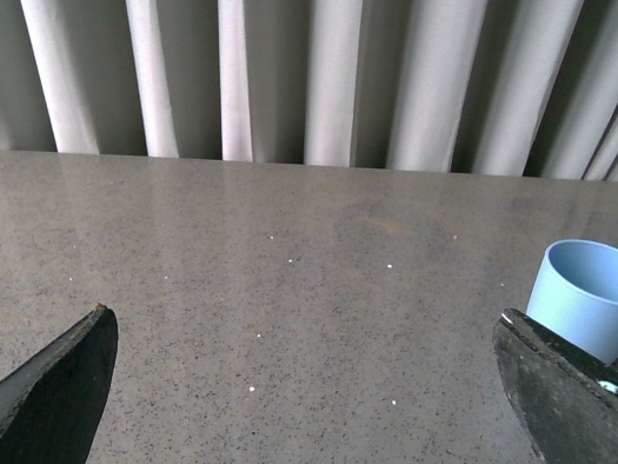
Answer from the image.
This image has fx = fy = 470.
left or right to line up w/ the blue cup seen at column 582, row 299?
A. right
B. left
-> A. right
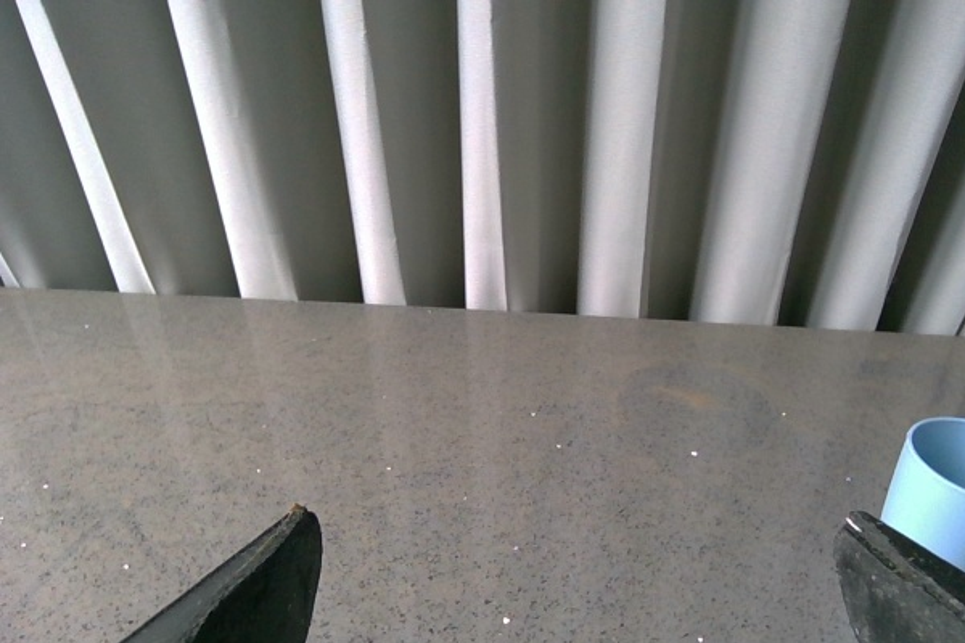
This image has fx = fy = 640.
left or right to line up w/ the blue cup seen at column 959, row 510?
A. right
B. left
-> A. right
